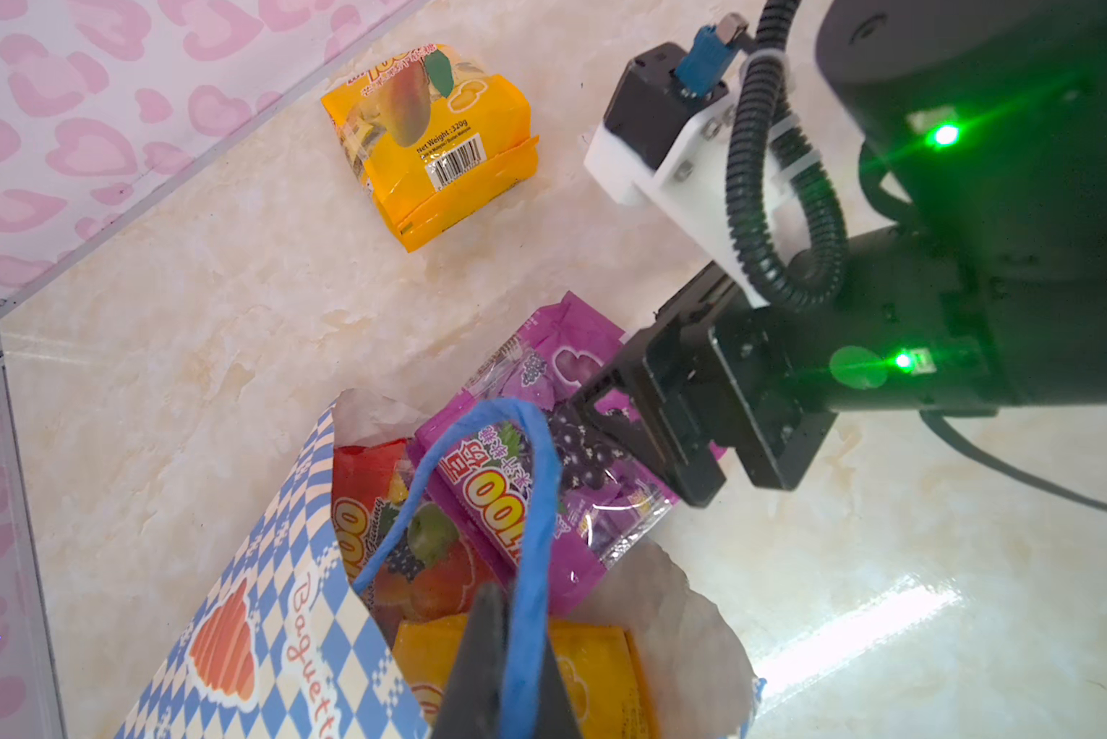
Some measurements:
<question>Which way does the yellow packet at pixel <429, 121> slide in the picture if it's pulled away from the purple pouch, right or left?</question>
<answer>left</answer>
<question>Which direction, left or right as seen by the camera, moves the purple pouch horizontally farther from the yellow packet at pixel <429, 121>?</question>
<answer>right</answer>
